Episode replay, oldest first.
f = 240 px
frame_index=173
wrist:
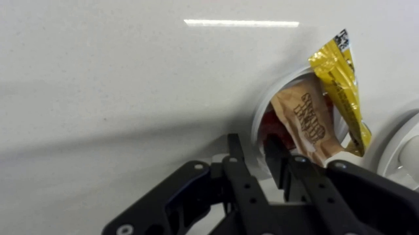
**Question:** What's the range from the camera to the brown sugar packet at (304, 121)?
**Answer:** 6.4 inches

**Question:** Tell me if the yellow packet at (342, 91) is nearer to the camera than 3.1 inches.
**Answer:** no

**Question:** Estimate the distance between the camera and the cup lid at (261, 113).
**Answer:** 6.4 inches

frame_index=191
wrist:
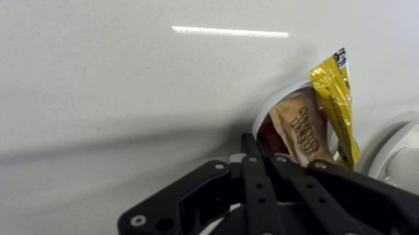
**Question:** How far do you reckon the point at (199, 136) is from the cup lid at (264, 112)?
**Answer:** 1.8 inches

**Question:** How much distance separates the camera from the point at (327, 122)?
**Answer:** 6.8 inches

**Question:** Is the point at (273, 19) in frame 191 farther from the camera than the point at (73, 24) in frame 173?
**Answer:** yes

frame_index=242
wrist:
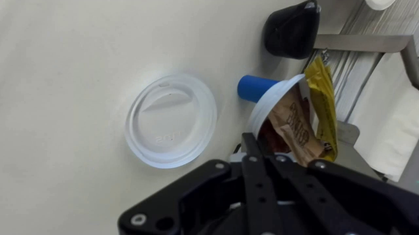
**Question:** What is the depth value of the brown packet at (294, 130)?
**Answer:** 6.7 inches

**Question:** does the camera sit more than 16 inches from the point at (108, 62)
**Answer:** no

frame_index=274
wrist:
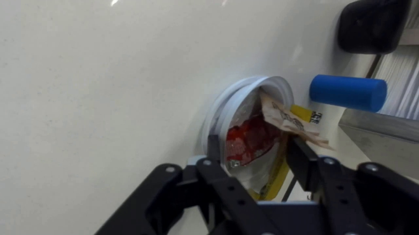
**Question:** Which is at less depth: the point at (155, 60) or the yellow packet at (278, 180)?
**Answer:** the point at (155, 60)

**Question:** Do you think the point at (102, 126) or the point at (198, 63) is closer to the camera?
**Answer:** the point at (102, 126)

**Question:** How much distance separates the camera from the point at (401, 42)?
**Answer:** 11.4 inches

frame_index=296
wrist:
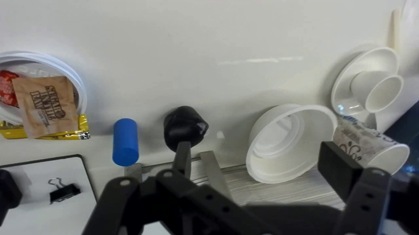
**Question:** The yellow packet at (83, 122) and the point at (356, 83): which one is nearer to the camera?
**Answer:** the yellow packet at (83, 122)

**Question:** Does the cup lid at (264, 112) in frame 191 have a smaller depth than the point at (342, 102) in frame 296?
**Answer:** yes

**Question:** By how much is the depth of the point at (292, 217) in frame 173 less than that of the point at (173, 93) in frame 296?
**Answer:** 9.0 inches

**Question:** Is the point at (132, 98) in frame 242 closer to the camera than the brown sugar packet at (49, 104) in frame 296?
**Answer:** yes

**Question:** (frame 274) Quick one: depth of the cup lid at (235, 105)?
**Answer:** 6.6 inches

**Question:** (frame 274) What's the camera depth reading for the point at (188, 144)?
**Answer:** 7.3 inches

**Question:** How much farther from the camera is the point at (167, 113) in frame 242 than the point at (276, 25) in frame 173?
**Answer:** 3.3 inches

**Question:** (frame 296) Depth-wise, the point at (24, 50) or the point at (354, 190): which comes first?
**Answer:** the point at (354, 190)

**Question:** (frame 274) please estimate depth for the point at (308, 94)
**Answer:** 9.9 inches

